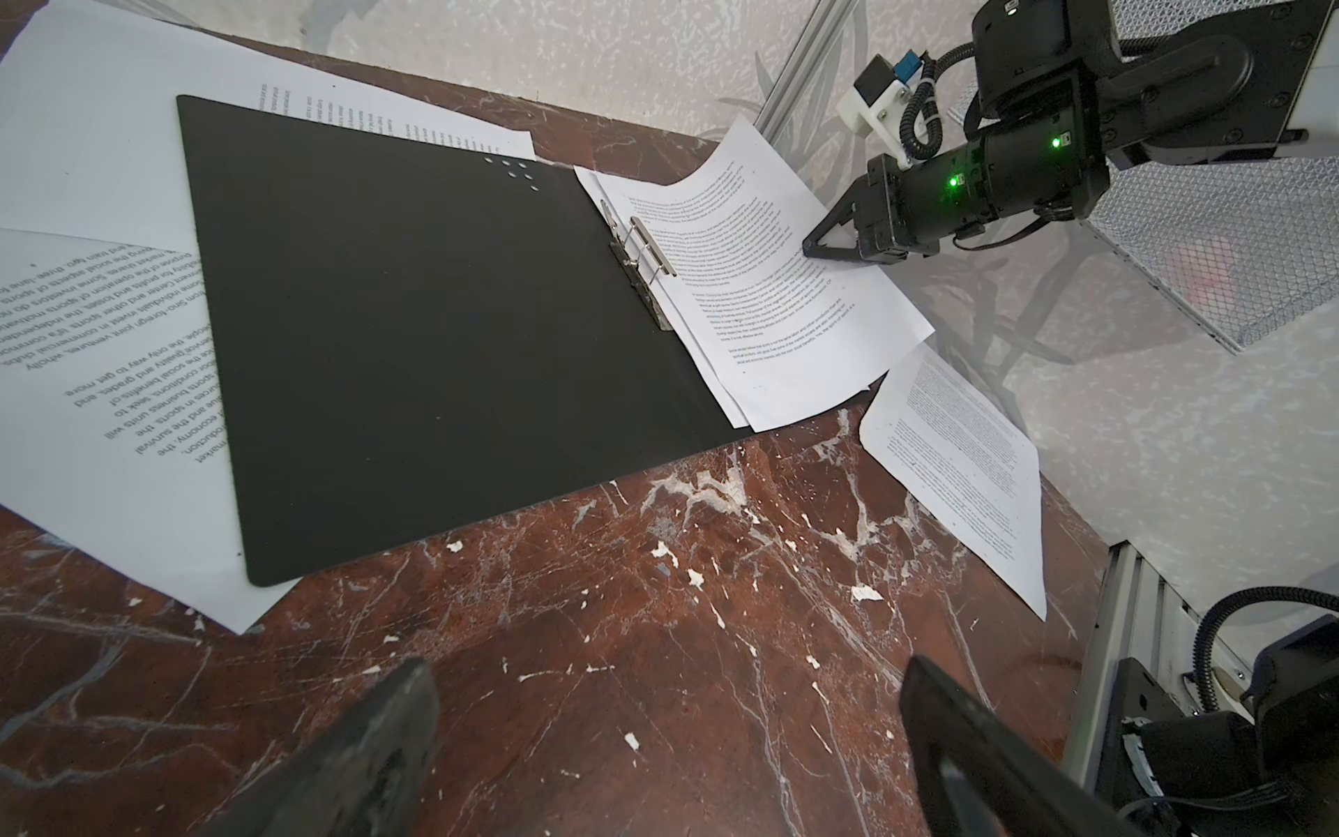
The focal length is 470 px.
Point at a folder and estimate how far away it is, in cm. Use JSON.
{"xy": [453, 373], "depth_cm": 26.6}
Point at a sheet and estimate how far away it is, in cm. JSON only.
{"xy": [936, 434], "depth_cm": 49.5}
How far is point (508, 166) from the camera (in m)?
0.412
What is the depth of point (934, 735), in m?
0.082
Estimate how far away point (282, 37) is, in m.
0.389
